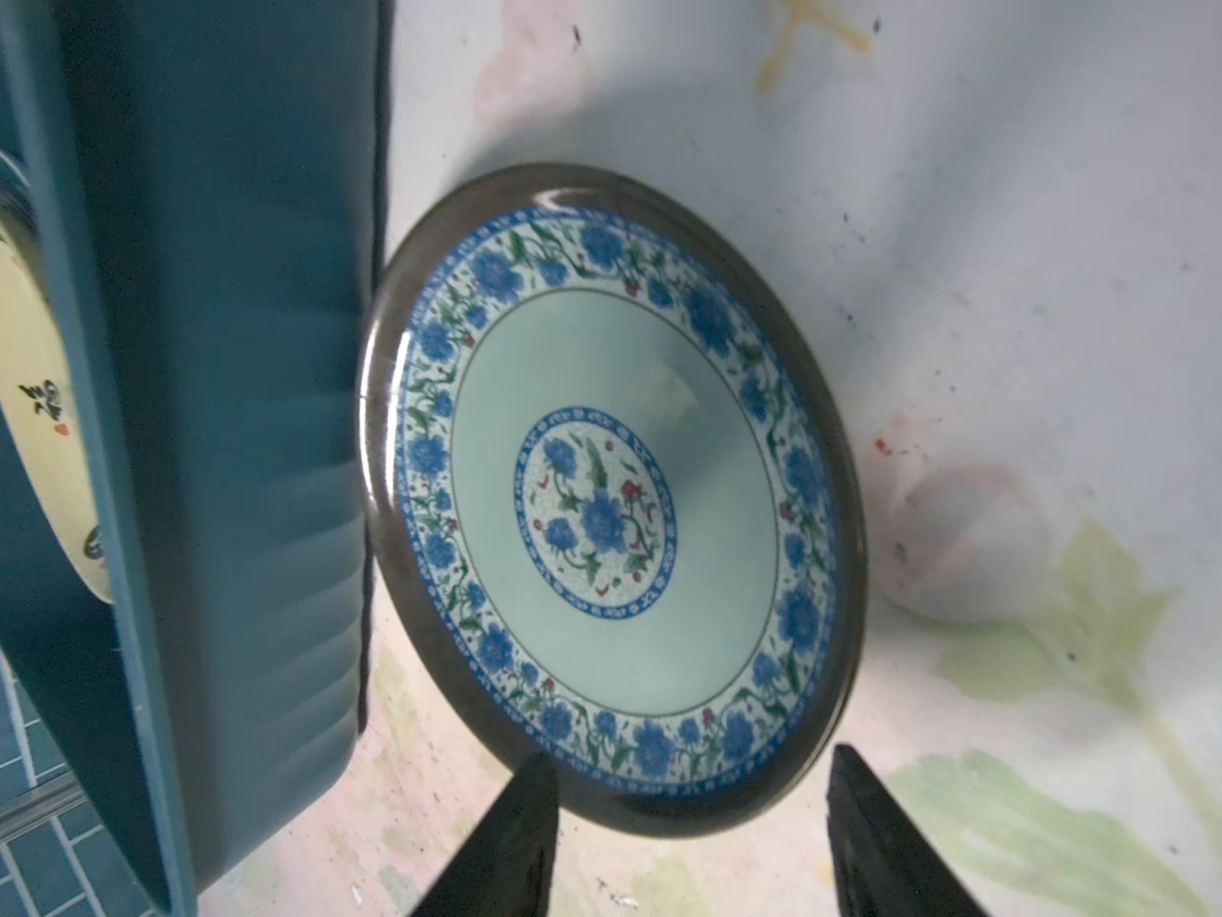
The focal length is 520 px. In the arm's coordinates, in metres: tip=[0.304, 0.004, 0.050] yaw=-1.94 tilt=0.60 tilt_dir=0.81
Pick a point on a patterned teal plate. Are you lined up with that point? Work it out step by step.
Patterned teal plate: pixel (603, 450)
Going straight down, the gripper lands at: (750, 682)
Offset right in the picture ≈ -0.043 m
Offset up in the picture ≈ 0.047 m
Picture right, in the arm's axes = (cos(yaw), sin(yaw)) = (cos(-1.94), sin(-1.94)) = (-0.361, -0.933)
Picture up, in the arm's axes = (-sin(yaw), cos(yaw)) = (0.933, -0.361)
Move = offset right * picture right + offset up * picture up = -0.043 * (-0.361, -0.933) + 0.047 * (0.933, -0.361) = (0.059, 0.023) m
Target = tip + move = (0.304, 0.004) + (0.059, 0.023) = (0.363, 0.027) m
Distance to move = sqrt(0.059^2 + 0.023^2) = 0.063 m
Lined up (within 0.02 m)? 0.063 >= 0.02, so no
